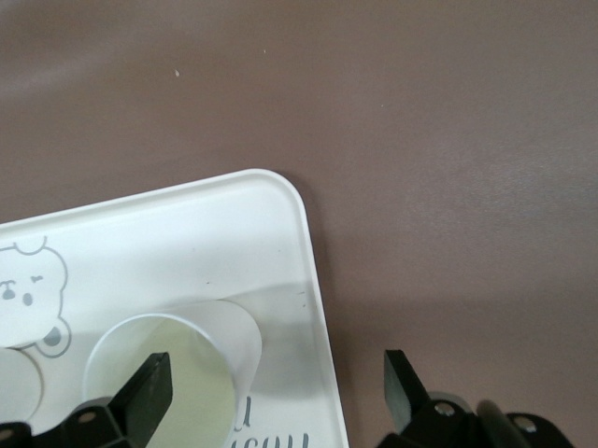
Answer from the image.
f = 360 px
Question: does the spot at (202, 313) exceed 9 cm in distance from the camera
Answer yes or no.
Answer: yes

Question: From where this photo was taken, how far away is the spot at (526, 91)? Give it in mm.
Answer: Its depth is about 222 mm.

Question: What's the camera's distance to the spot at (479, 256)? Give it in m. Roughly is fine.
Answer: Around 0.22 m.

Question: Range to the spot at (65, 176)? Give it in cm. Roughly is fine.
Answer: It's 27 cm away.

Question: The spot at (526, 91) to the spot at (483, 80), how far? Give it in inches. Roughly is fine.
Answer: Somewhere around 1 in.

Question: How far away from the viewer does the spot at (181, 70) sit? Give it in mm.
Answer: The depth is 256 mm.

